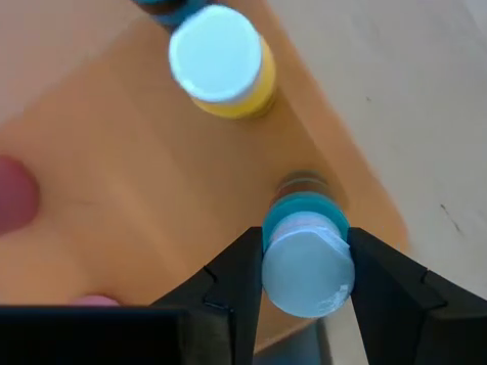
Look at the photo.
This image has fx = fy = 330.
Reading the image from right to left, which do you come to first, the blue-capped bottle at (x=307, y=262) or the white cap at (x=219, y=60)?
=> The blue-capped bottle
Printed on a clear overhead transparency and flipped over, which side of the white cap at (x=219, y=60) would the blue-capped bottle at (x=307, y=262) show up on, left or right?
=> Left
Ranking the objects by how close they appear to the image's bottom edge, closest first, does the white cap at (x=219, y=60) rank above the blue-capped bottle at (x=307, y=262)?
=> No
